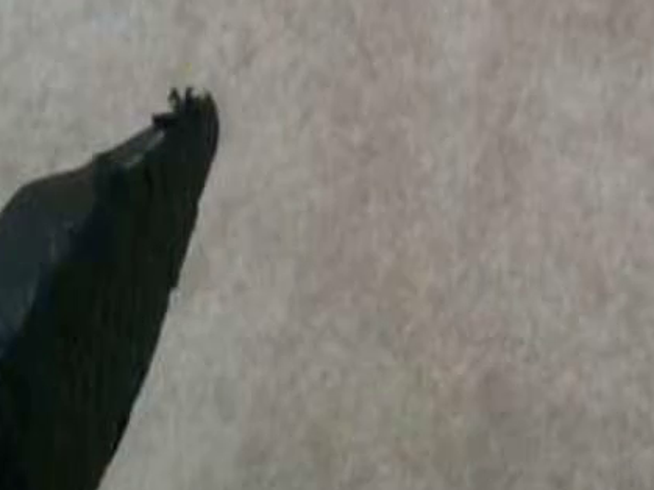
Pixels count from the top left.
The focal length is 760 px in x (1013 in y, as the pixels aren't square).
How far does point x=445, y=113 lie from the point of view of this shot?
(A) 14.6 in
(B) 21.7 in
-> (A) 14.6 in
I'm trying to figure out if point x=174, y=5 or point x=595, y=36 is closer to the camera. Which?
(A) point x=174, y=5
(B) point x=595, y=36
-> (B) point x=595, y=36
Compared with point x=518, y=420, is point x=92, y=136 closer to the camera?
(A) Yes
(B) No
-> (B) No
Please report the distance between the lens and point x=648, y=369.
(A) 11.4 in
(B) 23.4 in
-> (A) 11.4 in
Depth estimate for point x=503, y=301, please.
(A) 23.6 in
(B) 84.3 in
(C) 44.6 in
(D) 12.5 in
-> (D) 12.5 in
How far does point x=445, y=113 sit from point x=518, y=420?
(A) 10.4 in
(B) 5.0 in
-> (B) 5.0 in
What's the 3D distance point x=174, y=5 to point x=503, y=301?
(A) 41.2 in
(B) 85.5 in
(C) 9.6 in
(D) 19.9 in
-> (C) 9.6 in
